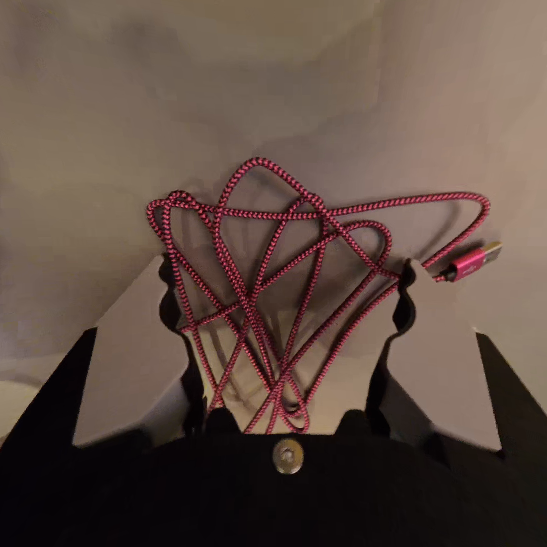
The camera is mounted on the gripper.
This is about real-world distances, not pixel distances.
Query: Between point (449,169) and point (519,4), what's the distance? Answer in a sentence.
Result: That's roughly 0.069 metres.
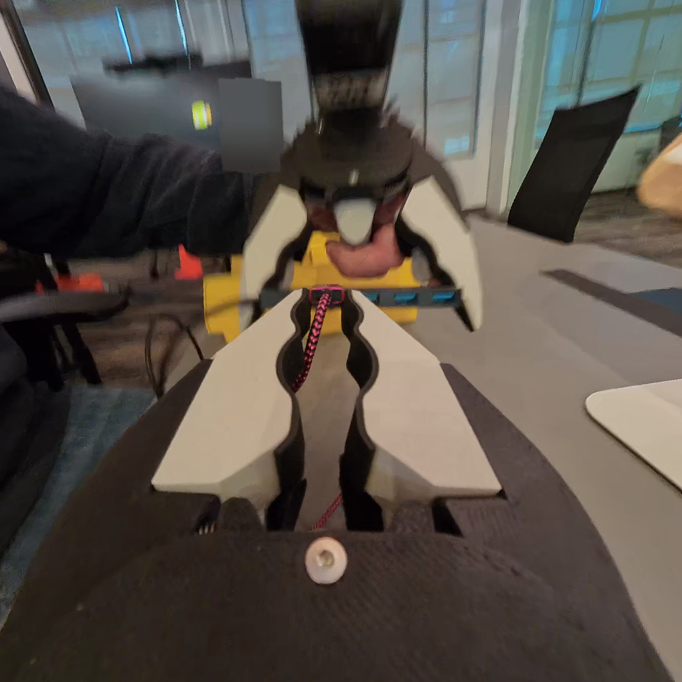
Query: Between point (545,32) and point (522,424), what's the distance? Answer in a sentence.
Result: That's roughly 5.844 metres.
